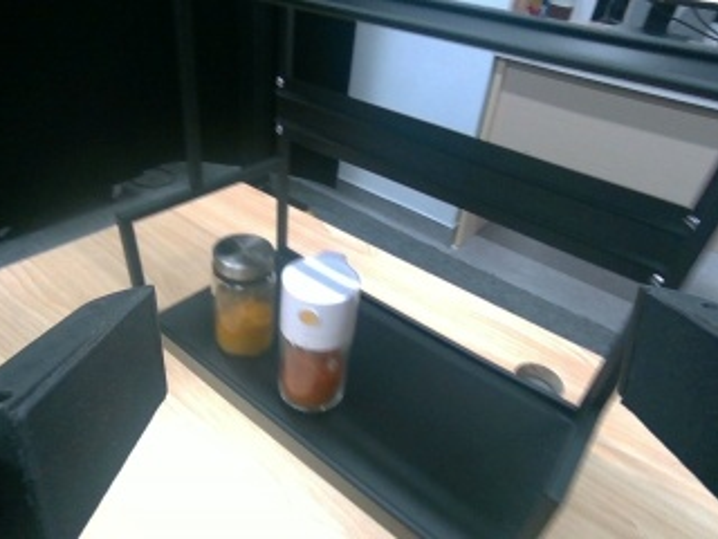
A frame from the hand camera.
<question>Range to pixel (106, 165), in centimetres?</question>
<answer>168.7 centimetres.</answer>
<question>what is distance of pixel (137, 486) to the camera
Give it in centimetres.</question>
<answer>38.6 centimetres.</answer>
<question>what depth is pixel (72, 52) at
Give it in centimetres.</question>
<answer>145.3 centimetres.</answer>
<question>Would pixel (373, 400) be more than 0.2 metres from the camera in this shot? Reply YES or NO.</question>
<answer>YES.</answer>
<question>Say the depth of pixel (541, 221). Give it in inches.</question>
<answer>15.8 inches.</answer>
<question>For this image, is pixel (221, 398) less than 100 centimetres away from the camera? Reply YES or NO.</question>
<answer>YES.</answer>
